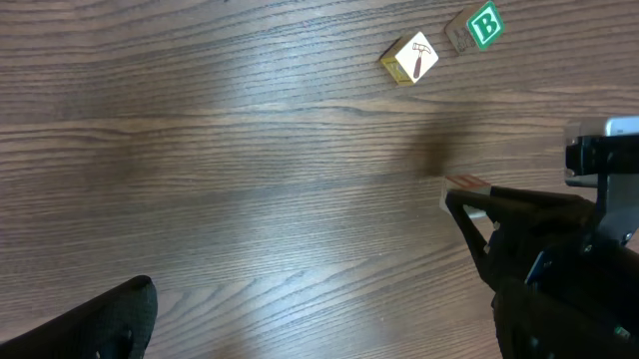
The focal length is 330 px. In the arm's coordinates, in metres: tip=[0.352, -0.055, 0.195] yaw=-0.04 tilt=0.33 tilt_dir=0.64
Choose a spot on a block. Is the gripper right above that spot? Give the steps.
Block: at (409, 58)
Where the gripper would land: (259, 162)
Error right in the image ≈ 0.122 m
Error up in the image ≈ 0.090 m
Image right, in the arm's axes = (cos(yaw), sin(yaw)) = (cos(-0.04), sin(-0.04)) = (0.999, -0.040)
Image up, in the arm's axes = (-sin(yaw), cos(yaw)) = (0.040, 0.999)
Move = error right × image right + error up × image up = 0.122 × (0.999, -0.040) + 0.090 × (0.040, 0.999) = (0.125, 0.085) m
New position = tip + move = (0.352, -0.055) + (0.125, 0.085) = (0.477, 0.030) m
Length of the move = √(0.125² + 0.085²) = 0.151 m
Lined up (within 0.02 m)? 0.151 ≥ 0.02, so no
